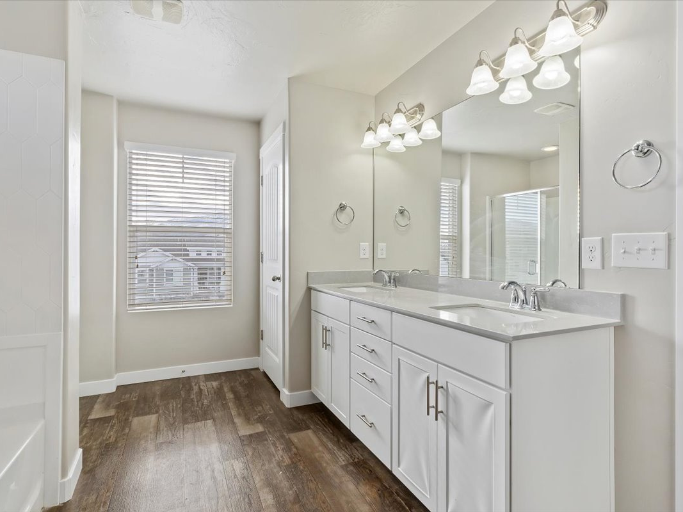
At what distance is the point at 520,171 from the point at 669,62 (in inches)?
26.3

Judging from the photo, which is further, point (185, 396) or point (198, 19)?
point (185, 396)

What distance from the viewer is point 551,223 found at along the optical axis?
64.3 inches

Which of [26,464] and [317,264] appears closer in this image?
[26,464]

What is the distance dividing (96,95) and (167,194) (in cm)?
89

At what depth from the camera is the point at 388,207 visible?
2.83 meters

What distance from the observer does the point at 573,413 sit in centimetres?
125

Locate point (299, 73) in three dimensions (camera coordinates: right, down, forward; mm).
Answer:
(-294, -1282, 2648)

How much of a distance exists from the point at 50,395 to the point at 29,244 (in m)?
0.68

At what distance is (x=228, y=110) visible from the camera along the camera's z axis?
335cm

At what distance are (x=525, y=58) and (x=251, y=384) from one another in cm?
297

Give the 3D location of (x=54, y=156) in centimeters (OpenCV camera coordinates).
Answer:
(-131, -45, 175)

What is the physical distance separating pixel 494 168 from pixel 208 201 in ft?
8.32

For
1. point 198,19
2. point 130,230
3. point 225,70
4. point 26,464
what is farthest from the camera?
point 130,230

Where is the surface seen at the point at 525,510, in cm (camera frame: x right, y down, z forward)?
(58, 80, 117)

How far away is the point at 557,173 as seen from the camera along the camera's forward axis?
1595 mm

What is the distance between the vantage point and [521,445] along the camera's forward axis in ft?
3.79

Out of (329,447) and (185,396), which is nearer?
(329,447)

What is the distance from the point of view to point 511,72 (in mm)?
1655

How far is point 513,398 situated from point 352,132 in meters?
2.31

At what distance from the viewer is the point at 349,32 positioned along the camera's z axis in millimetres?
2164

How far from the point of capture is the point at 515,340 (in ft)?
3.75

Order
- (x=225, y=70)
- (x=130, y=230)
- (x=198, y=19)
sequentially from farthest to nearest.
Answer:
(x=130, y=230) > (x=225, y=70) > (x=198, y=19)
